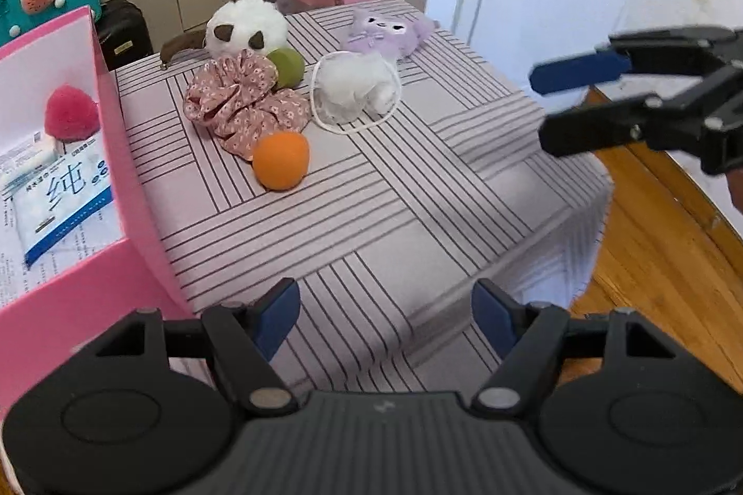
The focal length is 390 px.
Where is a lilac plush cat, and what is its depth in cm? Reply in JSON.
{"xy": [386, 32], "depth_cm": 38.7}
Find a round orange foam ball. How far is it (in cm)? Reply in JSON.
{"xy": [280, 161], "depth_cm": 26.9}
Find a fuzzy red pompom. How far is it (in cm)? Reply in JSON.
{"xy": [71, 115], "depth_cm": 27.0}
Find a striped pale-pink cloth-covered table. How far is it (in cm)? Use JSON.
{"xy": [431, 196], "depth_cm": 30.5}
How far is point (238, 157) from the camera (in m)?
0.306
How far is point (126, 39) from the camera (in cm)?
70.1
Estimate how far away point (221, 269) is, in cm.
24.5
